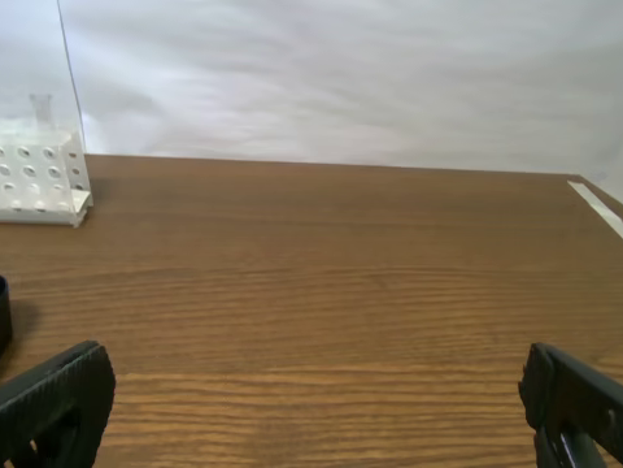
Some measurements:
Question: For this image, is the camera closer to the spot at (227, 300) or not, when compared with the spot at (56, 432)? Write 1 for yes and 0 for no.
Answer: 0

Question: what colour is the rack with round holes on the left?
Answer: white

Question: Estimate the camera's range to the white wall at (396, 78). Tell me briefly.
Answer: The distance between the lens and the white wall at (396, 78) is 58.6 cm.

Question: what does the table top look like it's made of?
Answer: it looks like wood, or a wood-grain finish.

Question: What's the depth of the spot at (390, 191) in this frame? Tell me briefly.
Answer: The spot at (390, 191) has a depth from the camera of 58.4 cm.

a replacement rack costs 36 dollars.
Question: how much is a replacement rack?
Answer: a replacement rack costs 36 dollars.

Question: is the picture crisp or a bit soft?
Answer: it's a bit soft, with fine details slightly blurred.

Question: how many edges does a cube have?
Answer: a cube has 12 edges.

